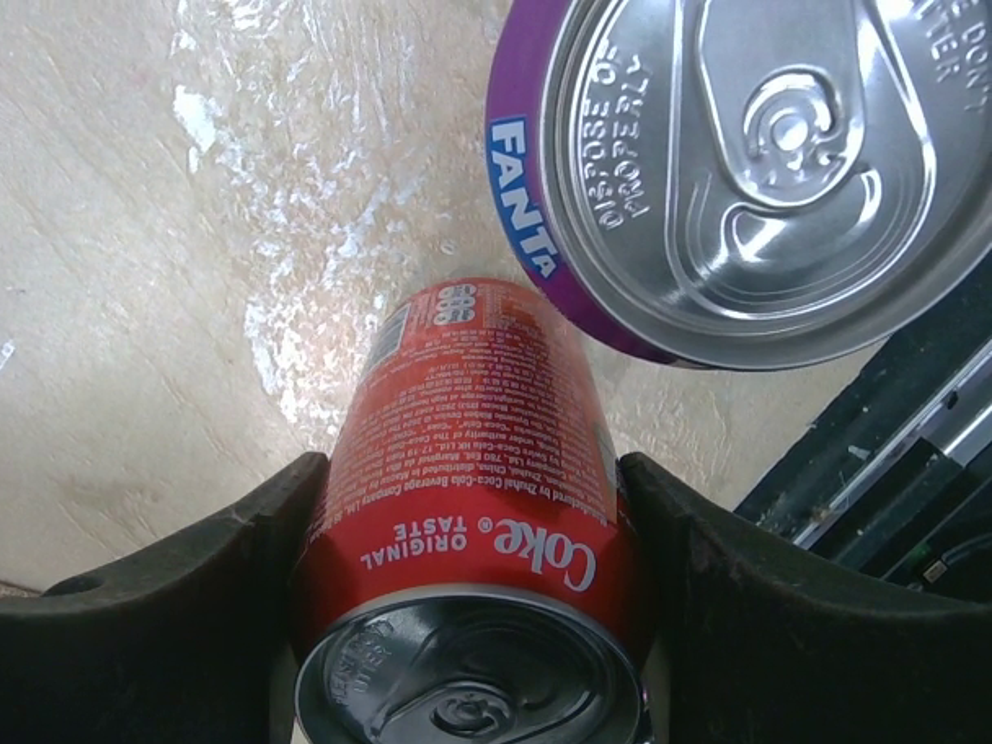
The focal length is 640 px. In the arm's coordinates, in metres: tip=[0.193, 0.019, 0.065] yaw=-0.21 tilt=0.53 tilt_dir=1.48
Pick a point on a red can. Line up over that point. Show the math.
Red can: pixel (475, 594)
Where the gripper would land: (475, 468)
Gap right in the image ≈ 0.005 m
Gap up in the image ≈ 0.013 m (as if seen from straight overhead; perspective puts the point's pixel below the landing spot)
Image right, in the arm's axes = (cos(yaw), sin(yaw)) = (cos(-0.21), sin(-0.21)) = (0.978, -0.208)
Image up, in the arm's axes = (-sin(yaw), cos(yaw)) = (0.208, 0.978)
Move = gap right * image right + gap up * image up = 0.005 * (0.978, -0.208) + 0.013 * (0.208, 0.978) = (0.008, 0.012) m
New position = tip + move = (0.193, 0.019) + (0.008, 0.012) = (0.201, 0.031) m
Length of the move = sqrt(0.008^2 + 0.012^2) = 0.014 m
Already lined up (within 0.02 m)? 0.014 < 0.02, so yes
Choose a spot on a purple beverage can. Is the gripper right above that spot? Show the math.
Purple beverage can: pixel (733, 191)
Where the gripper would land: (475, 468)
Gap right in the image ≈ 0.033 m
Gap up in the image ≈ 0.065 m
Image right, in the arm's axes = (cos(yaw), sin(yaw)) = (cos(-0.21), sin(-0.21)) = (0.978, -0.208)
Image up, in the arm's axes = (-sin(yaw), cos(yaw)) = (0.208, 0.978)
Move = gap right * image right + gap up * image up = 0.033 * (0.978, -0.208) + 0.065 * (0.208, 0.978) = (0.046, 0.057) m
New position = tip + move = (0.193, 0.019) + (0.046, 0.057) = (0.239, 0.076) m
Length of the move = sqrt(0.046^2 + 0.057^2) = 0.073 m
Lined up (within 0.02 m)? 0.073 >= 0.02, so no
